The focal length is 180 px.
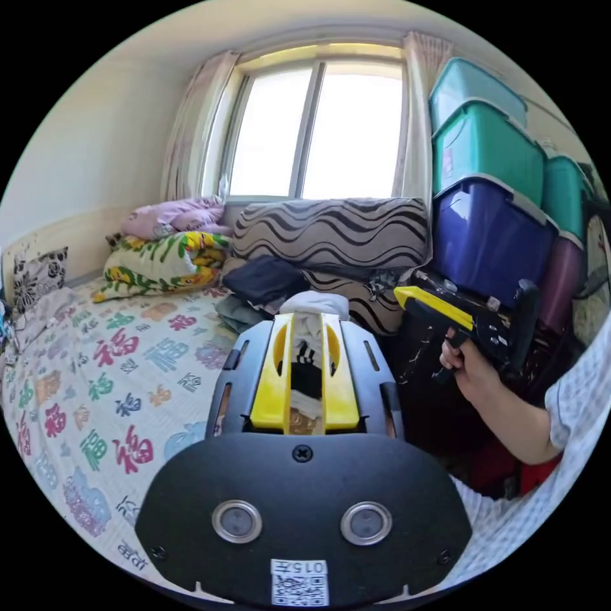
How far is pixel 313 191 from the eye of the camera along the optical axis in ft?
4.551

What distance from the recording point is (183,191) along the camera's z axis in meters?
1.382

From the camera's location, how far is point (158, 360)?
0.541 metres

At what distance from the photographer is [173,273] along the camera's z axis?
938 millimetres

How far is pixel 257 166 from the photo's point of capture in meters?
1.443

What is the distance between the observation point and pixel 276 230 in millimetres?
1015

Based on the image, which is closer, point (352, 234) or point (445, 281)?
point (445, 281)

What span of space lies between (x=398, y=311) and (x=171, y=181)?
2375 millimetres

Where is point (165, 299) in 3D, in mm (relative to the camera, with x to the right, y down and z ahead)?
(-902, -44, 976)

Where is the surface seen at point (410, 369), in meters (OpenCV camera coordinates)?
(0.388, 0.233, 0.585)

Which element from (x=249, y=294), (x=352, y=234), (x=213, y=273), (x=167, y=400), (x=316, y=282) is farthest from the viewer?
(x=213, y=273)

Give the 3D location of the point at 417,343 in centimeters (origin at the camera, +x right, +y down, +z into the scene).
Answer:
(41.0, 13.5, 58.2)

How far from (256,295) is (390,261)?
64.8cm

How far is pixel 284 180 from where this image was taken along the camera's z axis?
55.73 inches

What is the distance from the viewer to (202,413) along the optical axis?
417 mm

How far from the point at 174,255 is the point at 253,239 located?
501 millimetres

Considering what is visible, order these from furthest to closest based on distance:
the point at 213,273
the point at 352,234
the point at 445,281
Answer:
the point at 213,273 → the point at 352,234 → the point at 445,281

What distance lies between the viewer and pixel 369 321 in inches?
35.80

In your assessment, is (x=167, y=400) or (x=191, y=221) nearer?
(x=167, y=400)

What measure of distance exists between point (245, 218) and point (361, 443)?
1316mm

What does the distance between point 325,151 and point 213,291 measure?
1.448 m

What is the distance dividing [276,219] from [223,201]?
0.723 metres

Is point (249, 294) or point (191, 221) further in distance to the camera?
point (191, 221)
